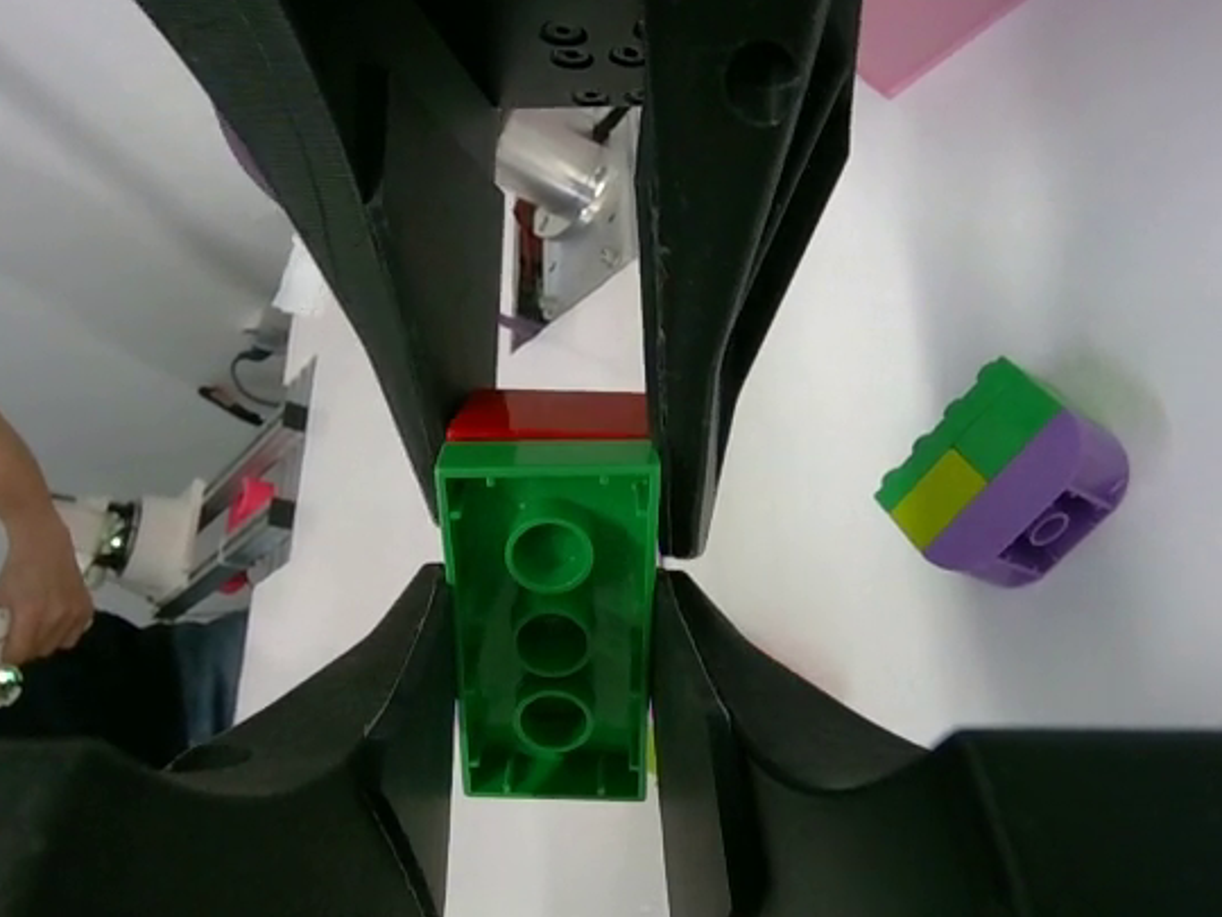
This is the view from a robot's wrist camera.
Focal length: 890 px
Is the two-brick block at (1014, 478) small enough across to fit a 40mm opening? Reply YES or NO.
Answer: NO
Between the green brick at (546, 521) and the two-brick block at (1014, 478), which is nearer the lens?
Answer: the green brick
